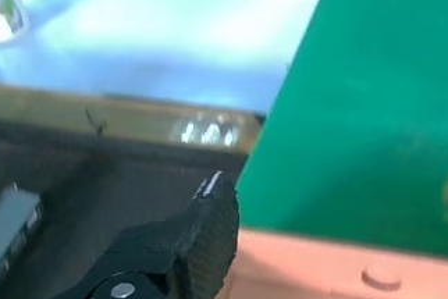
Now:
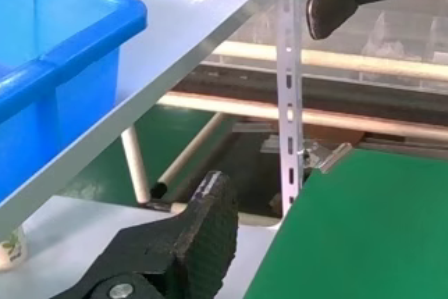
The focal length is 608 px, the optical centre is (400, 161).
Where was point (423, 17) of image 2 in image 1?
out of view
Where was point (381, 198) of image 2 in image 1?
out of view
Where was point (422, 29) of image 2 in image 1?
out of view
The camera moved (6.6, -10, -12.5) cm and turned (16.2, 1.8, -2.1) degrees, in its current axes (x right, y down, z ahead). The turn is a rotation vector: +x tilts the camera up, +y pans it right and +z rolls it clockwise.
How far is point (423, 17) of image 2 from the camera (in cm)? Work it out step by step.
Same point in image 1: out of view, so can't triangulate
Depth by eye ≈ 122.5 cm
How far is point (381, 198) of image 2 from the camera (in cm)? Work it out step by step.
Same point in image 1: out of view, so can't triangulate
Depth by eye ≈ 74.8 cm
